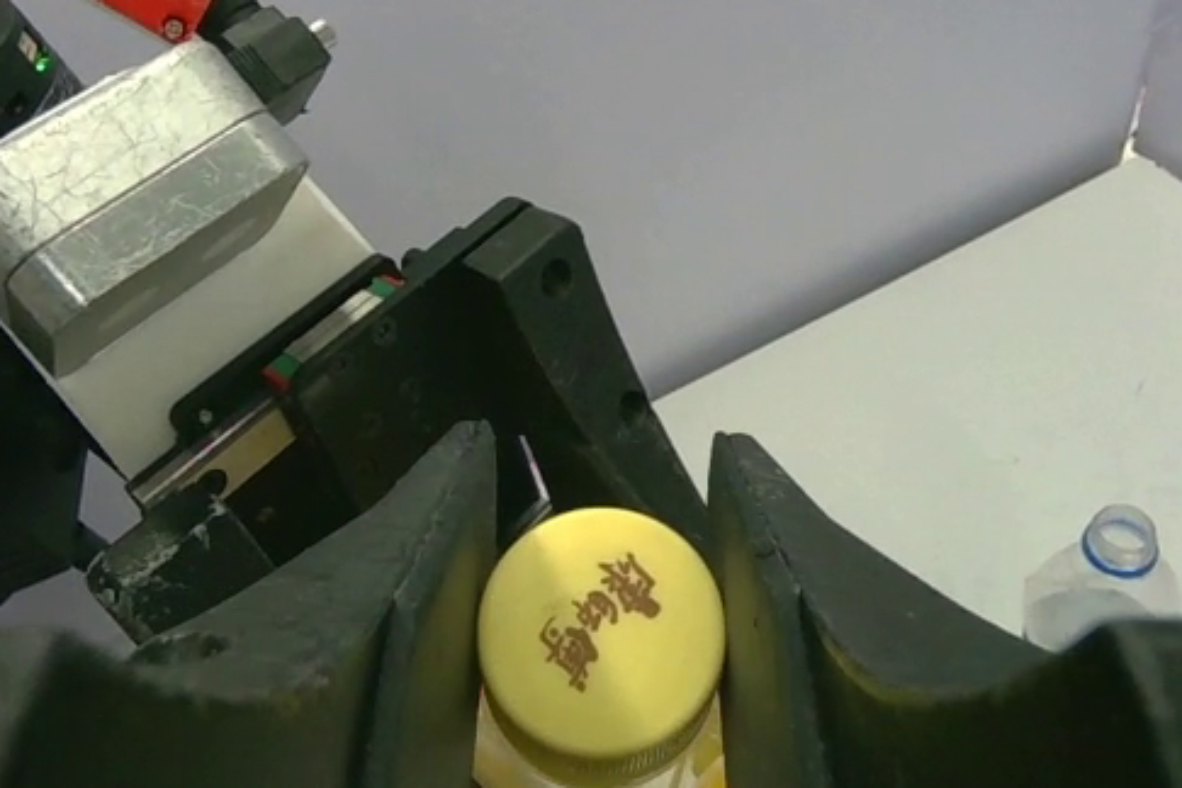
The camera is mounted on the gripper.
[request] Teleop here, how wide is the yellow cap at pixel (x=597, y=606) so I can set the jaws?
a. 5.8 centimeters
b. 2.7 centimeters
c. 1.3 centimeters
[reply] b
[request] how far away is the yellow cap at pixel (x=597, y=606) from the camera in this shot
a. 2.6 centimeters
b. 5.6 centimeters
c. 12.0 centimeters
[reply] c
